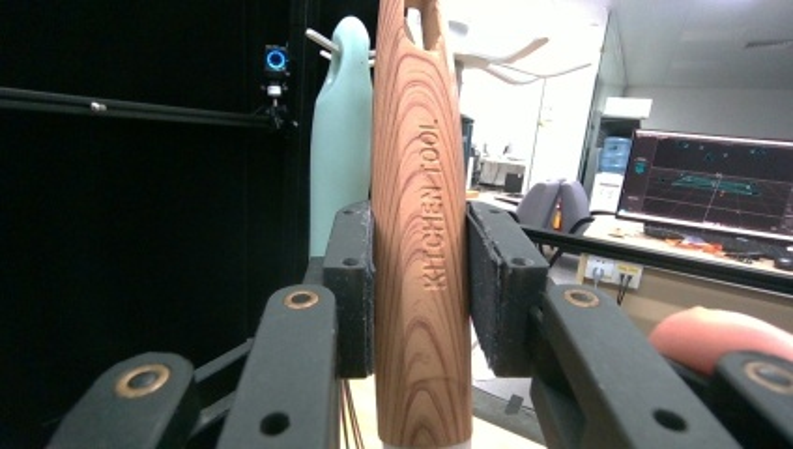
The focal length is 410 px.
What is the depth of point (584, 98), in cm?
432.6
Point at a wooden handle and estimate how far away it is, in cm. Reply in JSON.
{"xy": [421, 339], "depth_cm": 8.7}
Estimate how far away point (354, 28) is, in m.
0.153
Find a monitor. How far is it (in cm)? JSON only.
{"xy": [709, 182], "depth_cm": 148.4}
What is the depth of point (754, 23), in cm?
397.5
